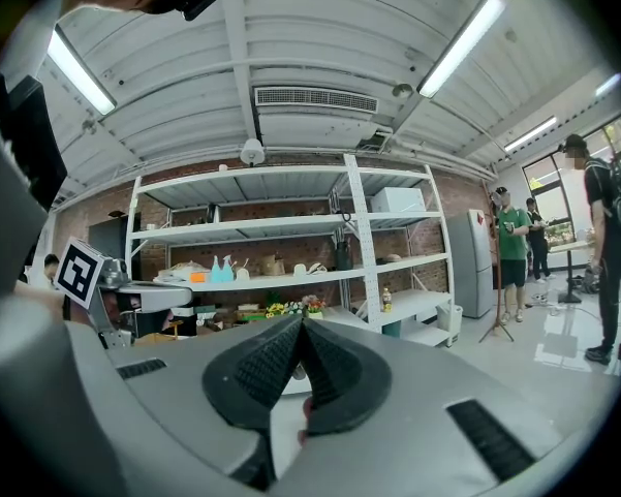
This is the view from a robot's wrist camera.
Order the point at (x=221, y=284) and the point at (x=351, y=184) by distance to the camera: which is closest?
The point at (x=221, y=284), I think.

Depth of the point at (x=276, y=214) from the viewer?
Approximately 168.4 cm.

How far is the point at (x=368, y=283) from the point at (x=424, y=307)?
Somewhere around 65.4 cm.

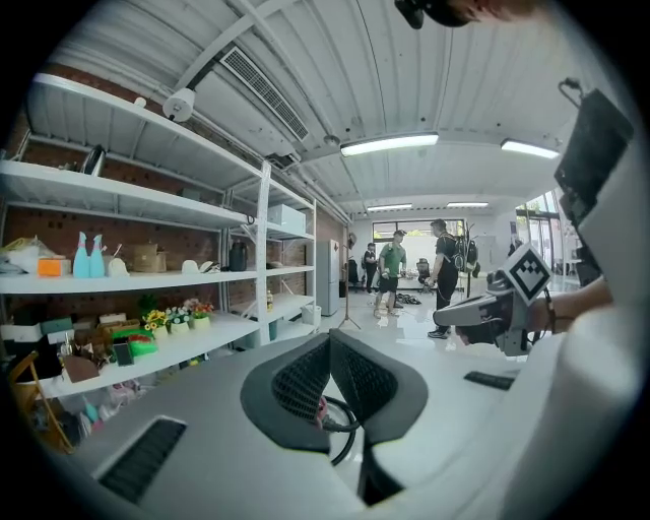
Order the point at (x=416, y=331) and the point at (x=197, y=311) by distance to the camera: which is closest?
The point at (x=197, y=311), I think.

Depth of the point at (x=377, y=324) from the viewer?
Approximately 247.0 cm.

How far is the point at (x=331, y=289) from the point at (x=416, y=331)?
Somewhere around 166.3 cm.

